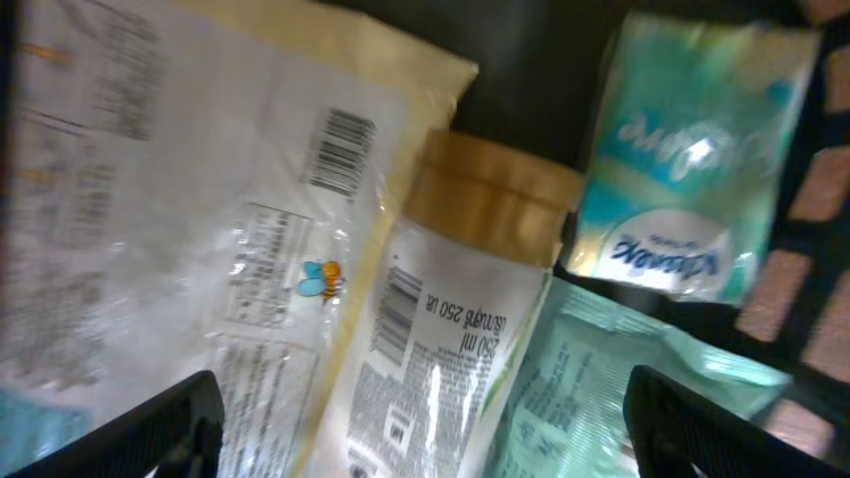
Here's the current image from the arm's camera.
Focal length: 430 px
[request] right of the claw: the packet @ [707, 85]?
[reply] yep
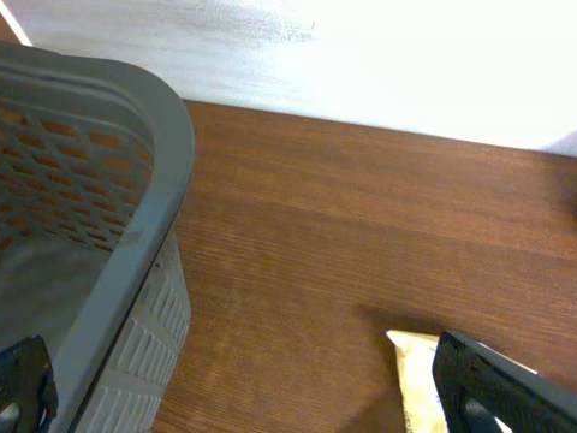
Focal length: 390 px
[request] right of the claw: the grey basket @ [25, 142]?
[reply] nope
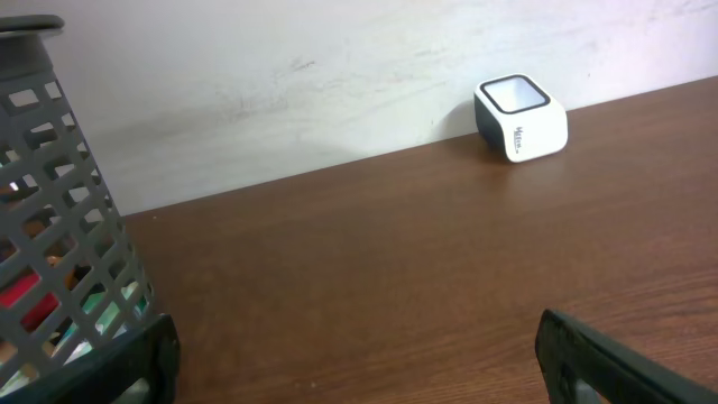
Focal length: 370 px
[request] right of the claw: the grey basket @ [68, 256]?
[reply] nope
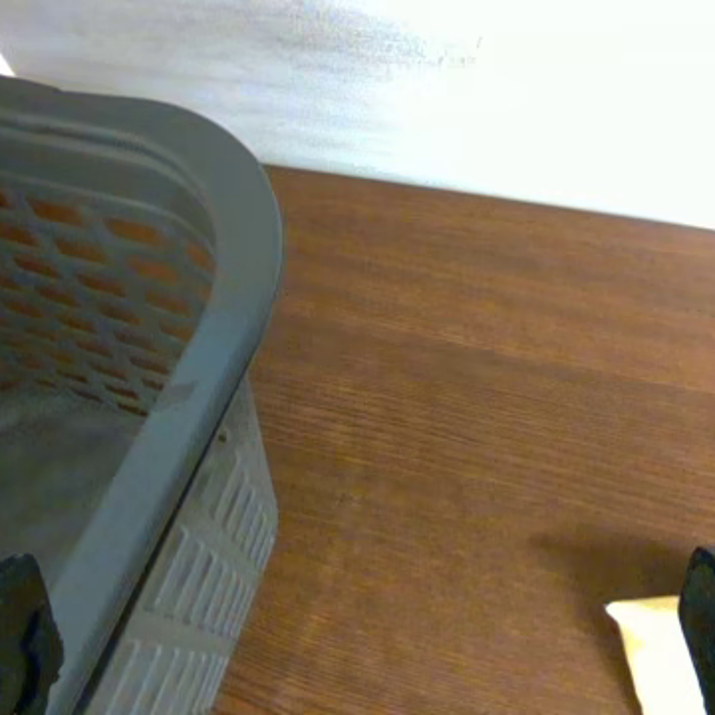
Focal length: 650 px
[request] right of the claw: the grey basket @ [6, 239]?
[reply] nope
